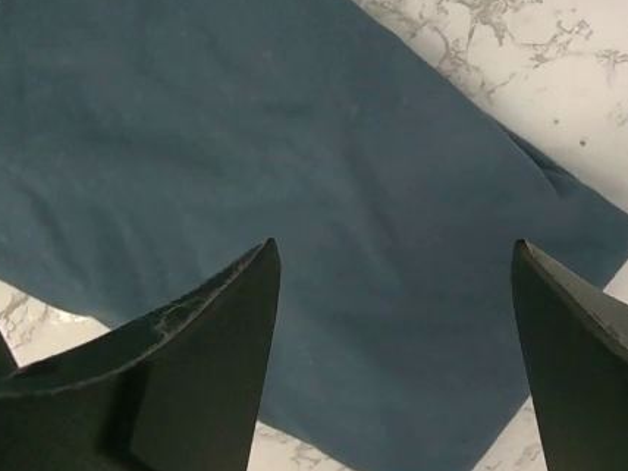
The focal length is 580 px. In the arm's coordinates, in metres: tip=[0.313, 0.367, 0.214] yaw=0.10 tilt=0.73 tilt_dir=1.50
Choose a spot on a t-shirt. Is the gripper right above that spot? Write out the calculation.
T-shirt: at (228, 165)
Spot straight below the gripper: (348, 170)
Offset right in the picture ≈ -0.066 m
Offset up in the picture ≈ 0.005 m
Picture right, in the arm's axes = (cos(yaw), sin(yaw)) = (cos(0.10), sin(0.10)) = (0.995, 0.100)
Picture up, in the arm's axes = (-sin(yaw), cos(yaw)) = (-0.100, 0.995)
Move = offset right · picture right + offset up · picture up = -0.066 · (0.995, 0.100) + 0.005 · (-0.100, 0.995) = (-0.066, -0.002) m
Target = tip + move = (0.313, 0.367) + (-0.066, -0.002) = (0.247, 0.365) m
Length of the move = √((-0.066)² + (-0.002)²) = 0.066 m
Lined up (within 0.02 m)? 0.066 ≥ 0.02, so no
